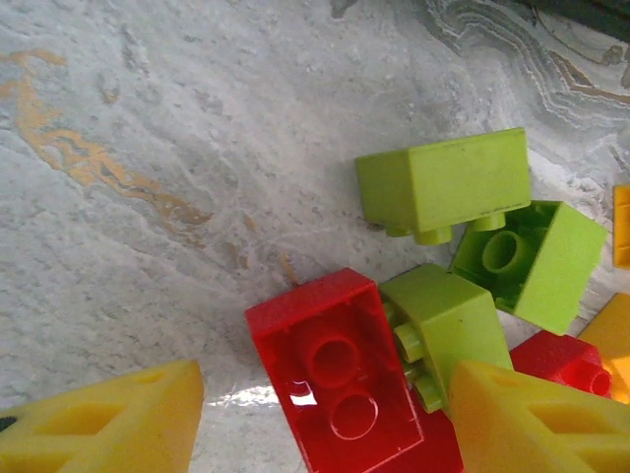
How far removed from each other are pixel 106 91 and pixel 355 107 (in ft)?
0.213

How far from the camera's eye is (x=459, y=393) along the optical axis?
87 millimetres

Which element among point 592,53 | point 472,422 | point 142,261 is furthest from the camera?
point 592,53

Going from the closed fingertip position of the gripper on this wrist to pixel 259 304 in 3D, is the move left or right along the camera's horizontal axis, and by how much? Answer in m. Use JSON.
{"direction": "left", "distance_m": 0.018}

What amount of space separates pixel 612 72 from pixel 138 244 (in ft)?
0.549

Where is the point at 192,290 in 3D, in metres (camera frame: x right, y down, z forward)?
(-0.034, 0.014, 0.104)

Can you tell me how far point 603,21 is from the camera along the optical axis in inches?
3.95

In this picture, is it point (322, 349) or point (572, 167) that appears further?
point (572, 167)

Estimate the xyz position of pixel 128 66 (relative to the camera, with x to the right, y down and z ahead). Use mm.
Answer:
(-47, -42, 94)

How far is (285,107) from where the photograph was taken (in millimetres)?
106

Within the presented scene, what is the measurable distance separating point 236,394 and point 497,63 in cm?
13.0

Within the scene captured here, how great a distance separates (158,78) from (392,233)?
0.072 m

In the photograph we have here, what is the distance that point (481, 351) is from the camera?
0.095 metres

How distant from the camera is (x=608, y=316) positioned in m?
0.144

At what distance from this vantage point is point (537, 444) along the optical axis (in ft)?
0.186

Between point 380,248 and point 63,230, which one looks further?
point 380,248

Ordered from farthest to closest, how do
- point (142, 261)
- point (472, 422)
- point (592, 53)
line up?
point (592, 53)
point (142, 261)
point (472, 422)

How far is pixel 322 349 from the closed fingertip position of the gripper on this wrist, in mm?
8

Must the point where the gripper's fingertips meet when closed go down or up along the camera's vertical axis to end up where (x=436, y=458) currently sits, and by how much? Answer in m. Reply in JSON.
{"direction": "down", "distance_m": 0.026}

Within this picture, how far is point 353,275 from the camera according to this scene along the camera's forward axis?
103 millimetres

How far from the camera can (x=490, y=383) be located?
76 mm

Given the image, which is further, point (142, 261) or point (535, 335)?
point (535, 335)

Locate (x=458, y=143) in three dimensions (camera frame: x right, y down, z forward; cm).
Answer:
(3.1, -2.1, 8.7)

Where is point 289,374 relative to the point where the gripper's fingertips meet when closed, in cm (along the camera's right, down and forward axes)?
(-0.9, -0.1, 0.2)

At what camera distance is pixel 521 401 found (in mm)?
69

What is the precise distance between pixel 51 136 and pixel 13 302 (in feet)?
0.134

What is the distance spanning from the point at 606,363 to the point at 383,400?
9.1 centimetres
